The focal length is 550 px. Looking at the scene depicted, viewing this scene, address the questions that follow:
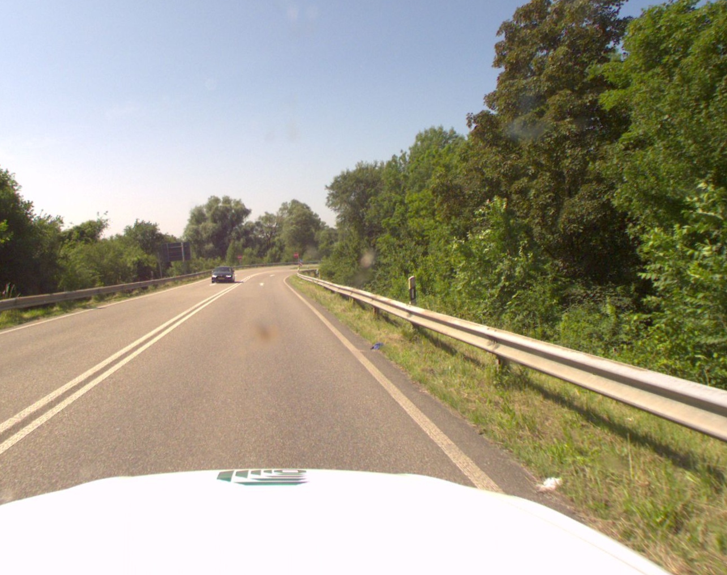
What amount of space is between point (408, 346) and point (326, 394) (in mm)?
3778

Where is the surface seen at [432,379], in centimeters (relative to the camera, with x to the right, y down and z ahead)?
(75, 109, 701)

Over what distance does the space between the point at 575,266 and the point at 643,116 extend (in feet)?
30.0

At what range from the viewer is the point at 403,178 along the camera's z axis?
5728cm

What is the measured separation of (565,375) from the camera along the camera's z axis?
5.53 m

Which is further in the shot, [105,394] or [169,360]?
[169,360]

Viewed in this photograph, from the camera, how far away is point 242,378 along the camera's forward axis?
7251 millimetres

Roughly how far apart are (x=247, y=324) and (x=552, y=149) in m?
14.8

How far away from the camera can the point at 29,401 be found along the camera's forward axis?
18.6 feet

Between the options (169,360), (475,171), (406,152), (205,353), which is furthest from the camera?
(406,152)

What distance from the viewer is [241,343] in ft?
34.3

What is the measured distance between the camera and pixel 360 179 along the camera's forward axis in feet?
223

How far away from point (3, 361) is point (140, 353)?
220cm

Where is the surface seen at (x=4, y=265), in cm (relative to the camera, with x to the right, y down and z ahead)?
(-1797, -103, 2450)

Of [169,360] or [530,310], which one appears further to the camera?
[530,310]

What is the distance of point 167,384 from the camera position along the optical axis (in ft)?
22.2

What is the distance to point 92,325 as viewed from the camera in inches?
528

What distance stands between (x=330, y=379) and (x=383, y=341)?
2988 mm

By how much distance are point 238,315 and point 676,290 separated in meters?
10.7

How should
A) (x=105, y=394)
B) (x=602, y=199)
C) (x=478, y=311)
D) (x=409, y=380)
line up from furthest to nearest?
(x=602, y=199) → (x=478, y=311) → (x=409, y=380) → (x=105, y=394)

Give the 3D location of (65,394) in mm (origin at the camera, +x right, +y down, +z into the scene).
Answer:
(-3639, 1298, 6193)

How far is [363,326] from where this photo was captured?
12587 millimetres

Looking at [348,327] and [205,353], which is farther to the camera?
[348,327]
